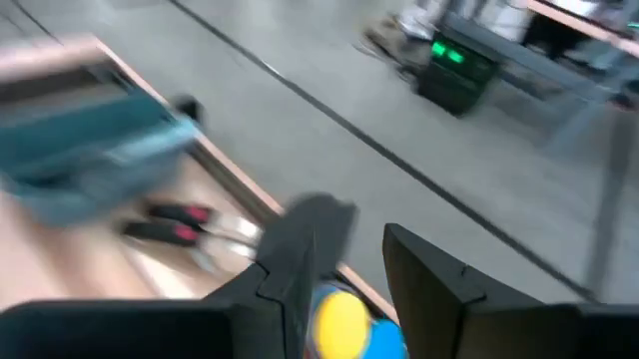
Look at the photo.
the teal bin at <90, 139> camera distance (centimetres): 46
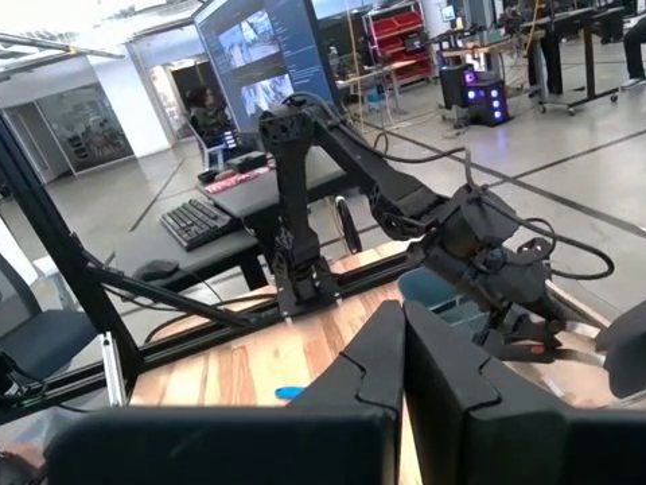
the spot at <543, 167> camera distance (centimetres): 343
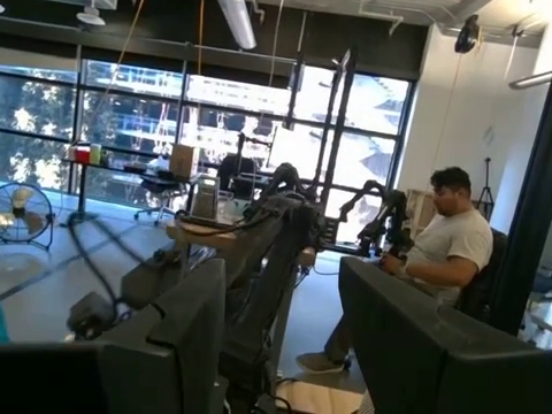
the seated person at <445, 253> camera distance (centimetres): 172
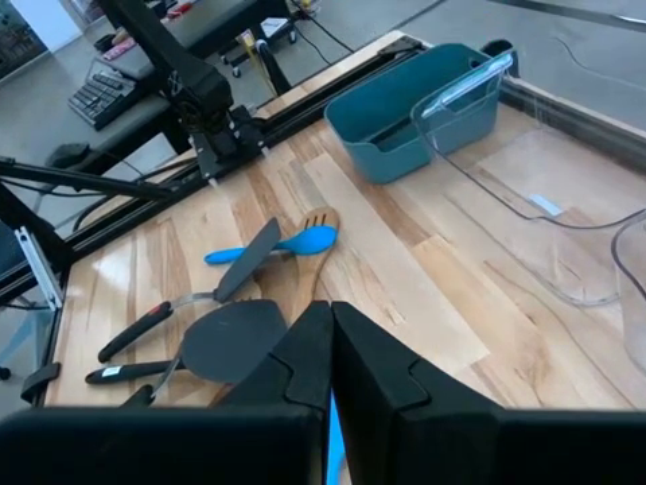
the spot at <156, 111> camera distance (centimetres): 99
